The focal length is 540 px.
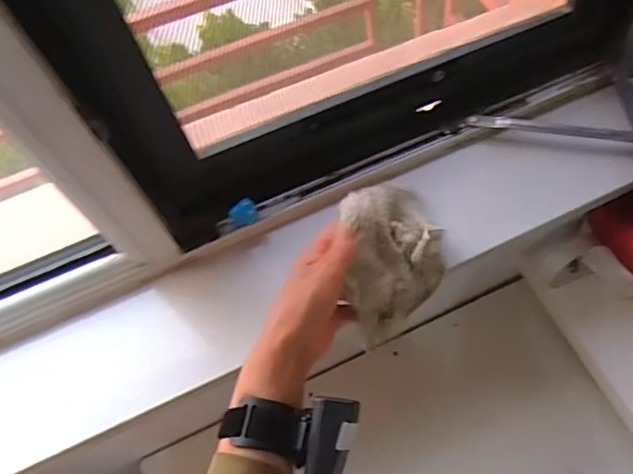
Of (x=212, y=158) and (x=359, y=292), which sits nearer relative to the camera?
(x=359, y=292)

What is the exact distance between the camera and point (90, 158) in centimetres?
44.4

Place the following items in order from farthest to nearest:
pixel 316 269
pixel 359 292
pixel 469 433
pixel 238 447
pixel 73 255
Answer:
pixel 469 433, pixel 73 255, pixel 359 292, pixel 316 269, pixel 238 447

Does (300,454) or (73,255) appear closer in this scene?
(300,454)

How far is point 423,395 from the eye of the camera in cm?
65.2

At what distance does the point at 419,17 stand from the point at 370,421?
1154mm

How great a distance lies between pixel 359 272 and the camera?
491 millimetres

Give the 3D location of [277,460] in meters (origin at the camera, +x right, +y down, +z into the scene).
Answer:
(-0.028, 0.163, 0.384)

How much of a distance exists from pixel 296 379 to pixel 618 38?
0.53 metres

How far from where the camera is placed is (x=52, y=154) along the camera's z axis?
0.43m

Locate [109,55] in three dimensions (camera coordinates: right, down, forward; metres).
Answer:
(-0.153, -0.135, 0.448)

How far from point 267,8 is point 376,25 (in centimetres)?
29.1

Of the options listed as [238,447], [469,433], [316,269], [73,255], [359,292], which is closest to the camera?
[238,447]

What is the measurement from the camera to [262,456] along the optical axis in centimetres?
37.8

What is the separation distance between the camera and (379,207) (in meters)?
0.52

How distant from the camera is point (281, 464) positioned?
1.266 feet

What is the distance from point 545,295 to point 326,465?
407 mm

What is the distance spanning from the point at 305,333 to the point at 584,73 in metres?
0.47

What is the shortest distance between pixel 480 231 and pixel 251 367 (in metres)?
0.60

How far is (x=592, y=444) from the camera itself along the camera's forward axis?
598 millimetres

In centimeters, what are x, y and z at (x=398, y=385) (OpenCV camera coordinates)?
(10.4, 18.9, 66.2)

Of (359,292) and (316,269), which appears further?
(359,292)

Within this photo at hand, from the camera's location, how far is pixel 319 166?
626 mm
